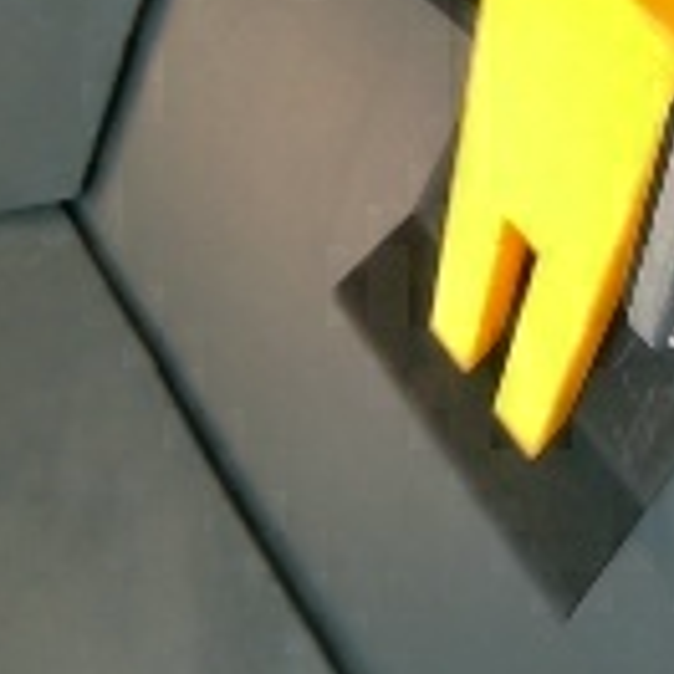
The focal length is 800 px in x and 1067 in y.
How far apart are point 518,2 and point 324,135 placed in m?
0.173

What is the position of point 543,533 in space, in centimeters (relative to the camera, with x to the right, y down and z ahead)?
(6.9, 4.9, 26.5)

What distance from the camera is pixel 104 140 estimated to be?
433 mm

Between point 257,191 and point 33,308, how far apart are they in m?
0.147

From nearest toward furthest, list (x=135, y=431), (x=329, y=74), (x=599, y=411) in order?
(x=599, y=411) < (x=329, y=74) < (x=135, y=431)

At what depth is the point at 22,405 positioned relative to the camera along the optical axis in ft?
1.388

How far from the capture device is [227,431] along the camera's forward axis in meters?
0.402

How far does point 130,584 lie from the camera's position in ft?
1.275

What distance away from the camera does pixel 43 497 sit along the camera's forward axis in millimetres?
407

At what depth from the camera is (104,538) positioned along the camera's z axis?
1.301ft

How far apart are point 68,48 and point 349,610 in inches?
9.65

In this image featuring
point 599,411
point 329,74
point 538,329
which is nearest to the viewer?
point 538,329

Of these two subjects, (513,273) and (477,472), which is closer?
(513,273)

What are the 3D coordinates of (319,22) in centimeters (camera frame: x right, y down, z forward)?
(-0.7, -10.0, 33.4)

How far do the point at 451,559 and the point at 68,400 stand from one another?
208 mm

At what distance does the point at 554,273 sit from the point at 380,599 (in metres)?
0.179

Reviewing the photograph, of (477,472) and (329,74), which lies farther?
(329,74)

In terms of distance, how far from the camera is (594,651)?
0.959ft

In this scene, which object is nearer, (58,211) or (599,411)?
(599,411)

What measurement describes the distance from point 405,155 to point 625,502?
130 millimetres

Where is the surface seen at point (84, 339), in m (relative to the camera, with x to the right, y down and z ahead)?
(-0.129, 0.000, 0.430)

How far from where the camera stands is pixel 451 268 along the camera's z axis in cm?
25.7

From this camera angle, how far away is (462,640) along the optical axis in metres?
0.330
